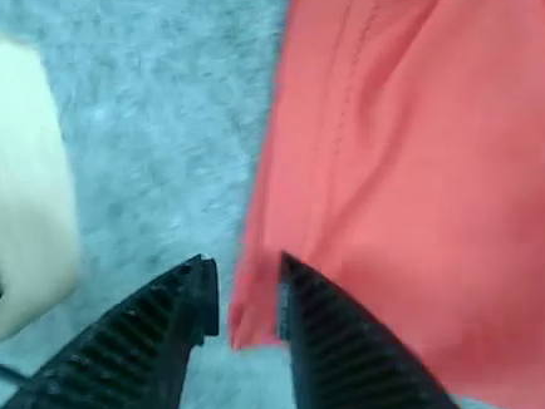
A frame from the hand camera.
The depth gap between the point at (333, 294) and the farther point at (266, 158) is 3 cm.
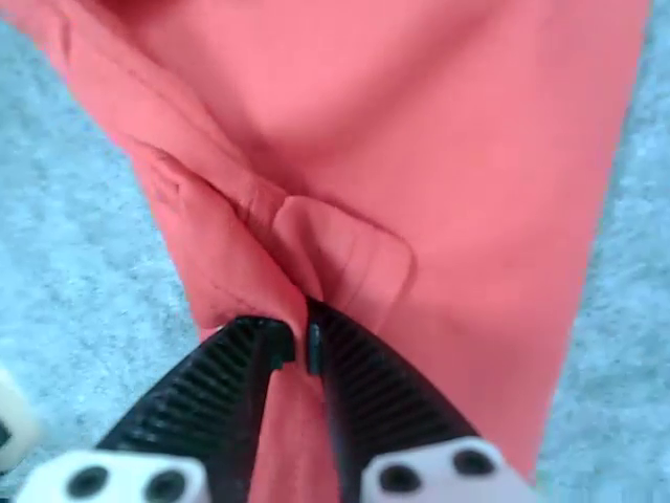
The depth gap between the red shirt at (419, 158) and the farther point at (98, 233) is 3 cm.
